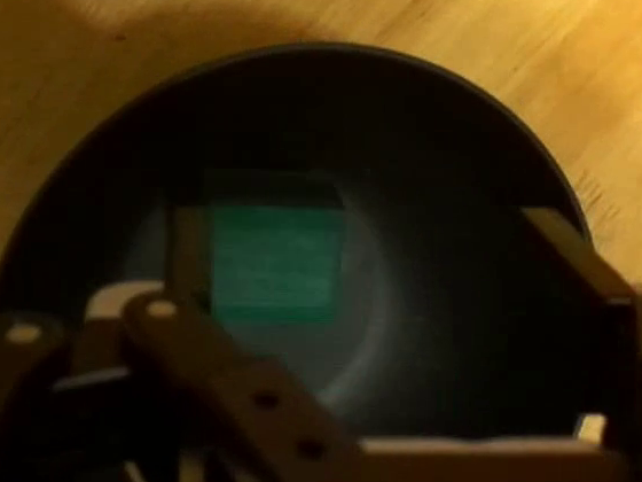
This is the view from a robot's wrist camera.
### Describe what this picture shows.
A robot gripper reaches over a dark round bowl with a green block in it, on a light wooden surface.

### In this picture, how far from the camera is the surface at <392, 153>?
263 millimeters.

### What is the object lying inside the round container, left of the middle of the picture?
A green block

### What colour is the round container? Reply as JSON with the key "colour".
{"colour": "black"}

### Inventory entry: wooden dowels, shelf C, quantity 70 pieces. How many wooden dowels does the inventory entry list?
The entry lists 70 pieces.

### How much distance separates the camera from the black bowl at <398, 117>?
252 millimeters.

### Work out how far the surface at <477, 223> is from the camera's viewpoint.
267 millimeters.

